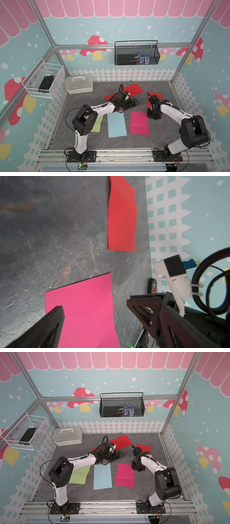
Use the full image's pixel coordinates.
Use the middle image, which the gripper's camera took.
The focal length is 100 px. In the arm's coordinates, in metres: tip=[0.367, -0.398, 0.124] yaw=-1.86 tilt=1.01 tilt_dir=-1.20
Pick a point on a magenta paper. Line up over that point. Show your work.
Magenta paper: at (83, 308)
Going straight down, the gripper lands at: (59, 293)
Error right in the picture ≈ 0.047 m
Error up in the picture ≈ -0.037 m
Picture right, in the arm's axes = (cos(yaw), sin(yaw)) = (cos(-1.86), sin(-1.86)) = (-0.285, -0.958)
Picture up, in the arm's axes = (-sin(yaw), cos(yaw)) = (0.958, -0.285)
Move = error right * picture right + error up * picture up = 0.047 * (-0.285, -0.958) + (-0.037) * (0.958, -0.285) = (-0.049, -0.034) m
Goal = tip + move = (0.367, -0.398) + (-0.049, -0.034) = (0.318, -0.432) m
Distance to move = sqrt((-0.049)^2 + (-0.034)^2) = 0.060 m
Lined up already (within 0.02 m)? 0.060 >= 0.02, so no
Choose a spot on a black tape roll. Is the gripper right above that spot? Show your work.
Black tape roll: at (152, 287)
Going straight down, the gripper lands at: (59, 293)
Error right in the picture ≈ 0.421 m
Error up in the picture ≈ -0.061 m (measured parallel to the ground, though from here the point appears above the landing spot)
Picture right, in the arm's axes = (cos(yaw), sin(yaw)) = (cos(-1.86), sin(-1.86)) = (-0.285, -0.958)
Picture up, in the arm's axes = (-sin(yaw), cos(yaw)) = (0.958, -0.285)
Move = error right * picture right + error up * picture up = 0.421 * (-0.285, -0.958) + (-0.061) * (0.958, -0.285) = (-0.178, -0.386) m
Goal = tip + move = (0.367, -0.398) + (-0.178, -0.386) = (0.189, -0.784) m
Distance to move = sqrt((-0.178)^2 + (-0.386)^2) = 0.425 m
Lined up (within 0.02 m)? 0.425 >= 0.02, so no
